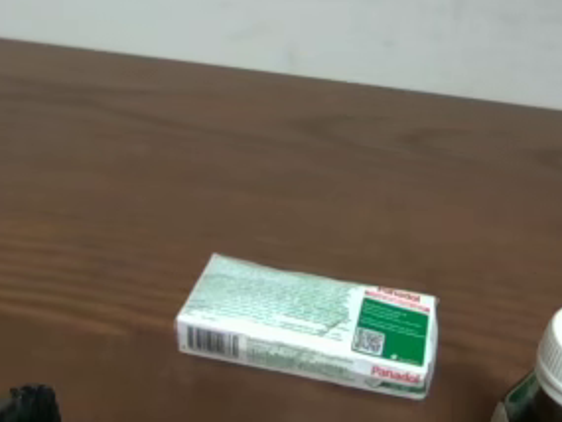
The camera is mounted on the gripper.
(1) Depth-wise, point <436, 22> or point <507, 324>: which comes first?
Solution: point <507, 324>
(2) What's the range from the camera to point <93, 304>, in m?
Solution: 0.352
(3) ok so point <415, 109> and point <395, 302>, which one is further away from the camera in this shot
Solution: point <415, 109>
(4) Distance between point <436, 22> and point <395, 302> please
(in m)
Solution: 0.344
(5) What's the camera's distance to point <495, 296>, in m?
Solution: 0.369
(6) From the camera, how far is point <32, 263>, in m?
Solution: 0.378
